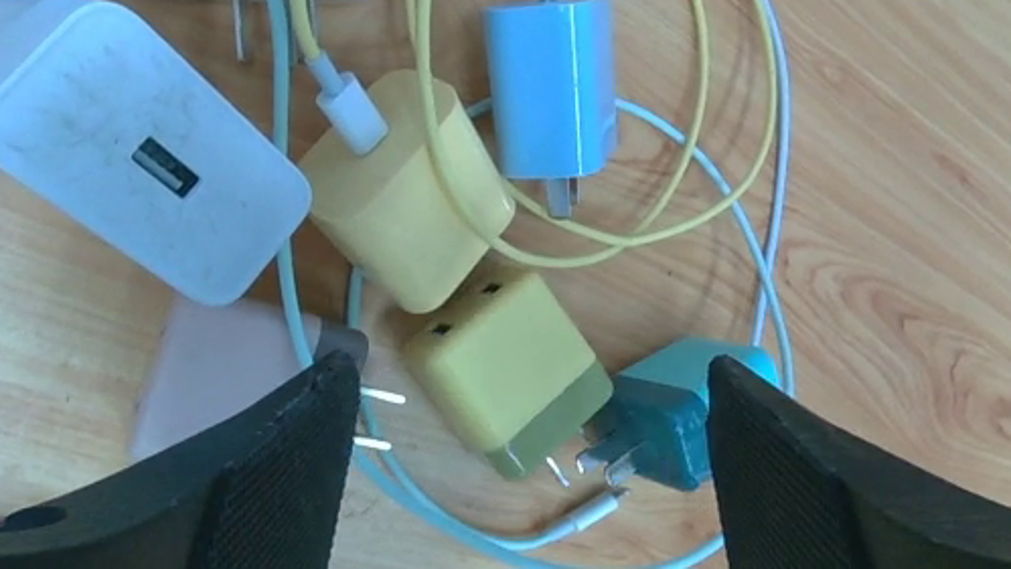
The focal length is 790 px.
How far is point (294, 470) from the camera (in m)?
0.111
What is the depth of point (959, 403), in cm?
33.9
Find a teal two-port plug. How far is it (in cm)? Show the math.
Location: (651, 432)
Endpoints: (621, 482), (725, 342)
Span in the image = sqrt((725 - 621)**2 + (482 - 342)**2) = 174 px
Physical span ~ 5.3 cm
Depth = focal length * physical span / span in the image = 790 * 5.3 / 174 = 24.1 cm
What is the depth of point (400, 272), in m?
0.186
